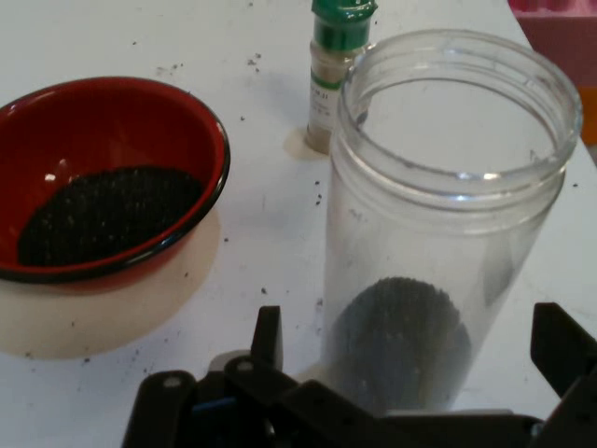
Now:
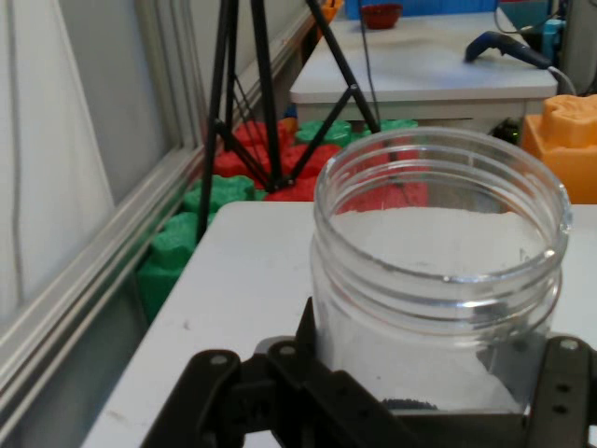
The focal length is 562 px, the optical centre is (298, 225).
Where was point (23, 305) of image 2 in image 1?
out of view
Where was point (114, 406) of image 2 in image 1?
out of view
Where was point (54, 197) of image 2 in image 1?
out of view
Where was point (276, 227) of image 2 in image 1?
out of view
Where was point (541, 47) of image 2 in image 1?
out of view
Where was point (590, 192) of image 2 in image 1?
out of view
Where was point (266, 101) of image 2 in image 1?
out of view
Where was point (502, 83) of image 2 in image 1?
out of view
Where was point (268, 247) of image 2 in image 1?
out of view
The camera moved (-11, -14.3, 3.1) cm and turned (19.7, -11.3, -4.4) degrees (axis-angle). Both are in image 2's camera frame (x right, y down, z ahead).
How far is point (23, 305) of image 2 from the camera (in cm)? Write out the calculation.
Match in image 1: out of view, so can't triangulate
Depth by eye ≈ 70.1 cm
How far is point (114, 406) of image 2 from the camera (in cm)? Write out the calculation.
Match in image 1: out of view, so can't triangulate
Depth by eye ≈ 52.1 cm
